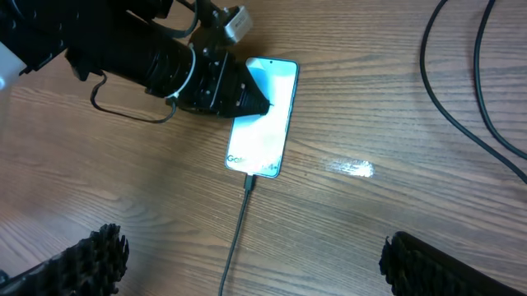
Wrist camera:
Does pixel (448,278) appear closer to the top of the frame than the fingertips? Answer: No.
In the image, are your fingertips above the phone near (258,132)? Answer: No.
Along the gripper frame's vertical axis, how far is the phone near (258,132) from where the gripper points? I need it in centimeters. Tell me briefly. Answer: It's 6.5 cm down.
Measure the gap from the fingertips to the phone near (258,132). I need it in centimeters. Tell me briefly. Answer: roughly 28.0 cm
